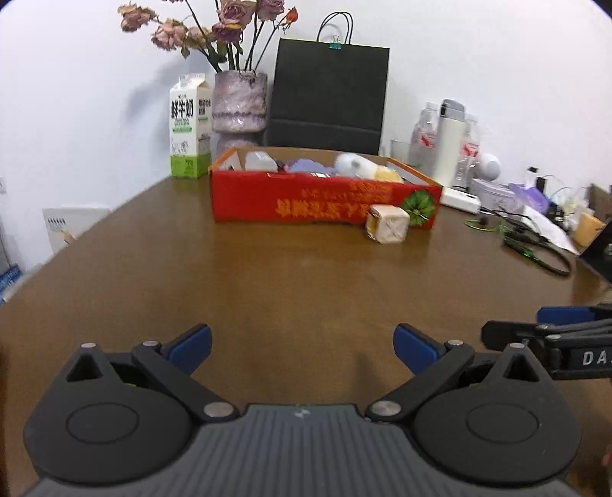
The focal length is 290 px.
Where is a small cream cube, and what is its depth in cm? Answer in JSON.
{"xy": [387, 224], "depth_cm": 34.1}
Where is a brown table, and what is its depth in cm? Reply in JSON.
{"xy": [268, 291], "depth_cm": 24.9}
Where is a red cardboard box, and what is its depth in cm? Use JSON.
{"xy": [298, 201], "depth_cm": 36.6}
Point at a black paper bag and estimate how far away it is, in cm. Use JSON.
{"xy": [329, 96], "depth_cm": 55.4}
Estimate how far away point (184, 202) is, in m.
0.436
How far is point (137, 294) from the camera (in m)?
0.225
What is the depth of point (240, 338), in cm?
19.8
